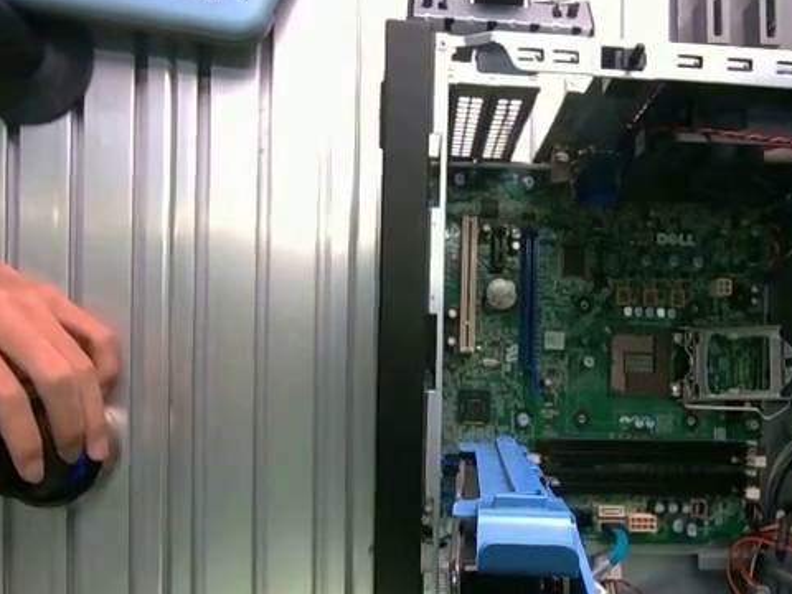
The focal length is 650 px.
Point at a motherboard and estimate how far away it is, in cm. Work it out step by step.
Position in the image: (578, 302)
Endpoints: (600, 531), (608, 209)
Apparent size = sqrt((608 - 600)^2 + (531 - 209)^2) = 322 px
Real size ≈ 21.2 cm
Distance = focal length * real size / apparent size = 650 * 21.2 / 322 = 42.8 cm
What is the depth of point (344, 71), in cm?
43.3
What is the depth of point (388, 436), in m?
0.265
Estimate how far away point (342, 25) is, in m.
0.433
